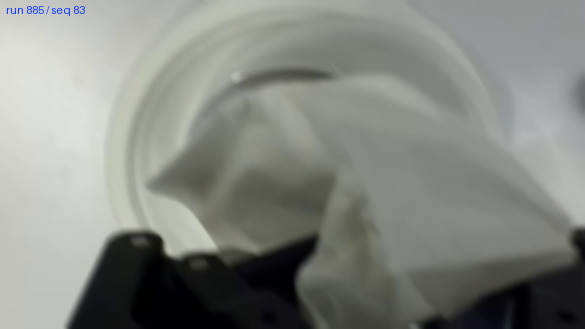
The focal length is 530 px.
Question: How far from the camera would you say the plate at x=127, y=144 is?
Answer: 21.4cm

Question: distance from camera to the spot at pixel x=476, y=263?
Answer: 11.5cm

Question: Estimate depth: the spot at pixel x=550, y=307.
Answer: 9.6cm

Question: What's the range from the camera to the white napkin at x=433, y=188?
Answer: 13.0cm

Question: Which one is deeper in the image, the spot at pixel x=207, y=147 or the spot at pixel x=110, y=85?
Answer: the spot at pixel x=110, y=85

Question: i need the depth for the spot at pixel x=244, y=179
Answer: 15.1cm

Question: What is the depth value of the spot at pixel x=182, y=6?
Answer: 19.5cm

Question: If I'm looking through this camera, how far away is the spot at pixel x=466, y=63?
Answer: 19.7cm

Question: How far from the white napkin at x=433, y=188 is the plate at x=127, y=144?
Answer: 13.2cm

